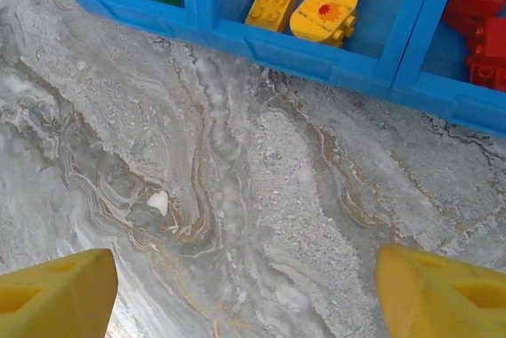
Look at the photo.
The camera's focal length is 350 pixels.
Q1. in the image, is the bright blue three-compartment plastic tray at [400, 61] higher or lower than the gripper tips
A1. higher

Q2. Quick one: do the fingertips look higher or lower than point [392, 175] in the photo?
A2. lower

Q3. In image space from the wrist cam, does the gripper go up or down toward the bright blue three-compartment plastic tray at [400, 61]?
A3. up

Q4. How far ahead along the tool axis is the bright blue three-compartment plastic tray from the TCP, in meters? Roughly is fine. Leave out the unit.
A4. 0.15

